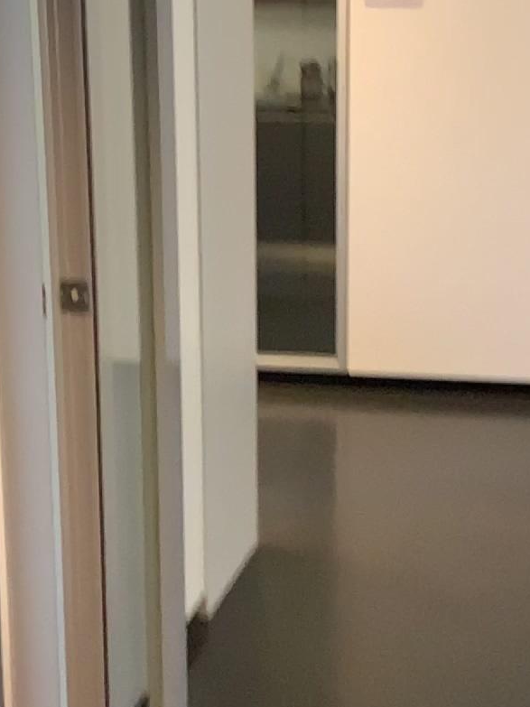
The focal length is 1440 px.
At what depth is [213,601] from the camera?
143 inches

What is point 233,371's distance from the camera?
3.71 m

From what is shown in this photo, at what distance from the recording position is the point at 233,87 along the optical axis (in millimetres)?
3573

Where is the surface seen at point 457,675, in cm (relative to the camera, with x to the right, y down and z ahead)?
(44, 73, 326)

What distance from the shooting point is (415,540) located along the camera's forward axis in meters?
4.04

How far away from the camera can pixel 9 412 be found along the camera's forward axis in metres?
2.33

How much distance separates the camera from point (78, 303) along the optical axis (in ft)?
7.73

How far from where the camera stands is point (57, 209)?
2.29 meters

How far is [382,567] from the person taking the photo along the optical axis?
3.86 meters

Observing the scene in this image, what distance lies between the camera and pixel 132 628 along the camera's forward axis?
8.53 feet
